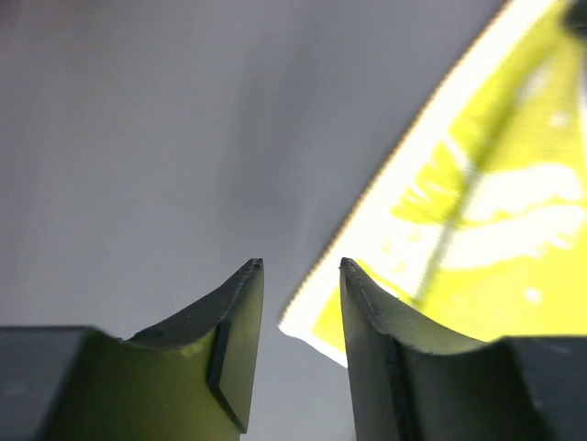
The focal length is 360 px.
I'd like the distance from the camera to the spot at <378, 291>. (in m)
About 0.107 meters.
Work out how far the spot at <152, 175> is from the camera's viewpoint. (in m)
The spot at <152, 175> sits about 0.192 meters away.
Checking: how far is the spot at <175, 89> from my camera right now (m)?
About 0.185 meters from the camera.
Looking at this photo, what's the depth of the spot at <552, 107> (m)?
I'd say 0.191 meters.
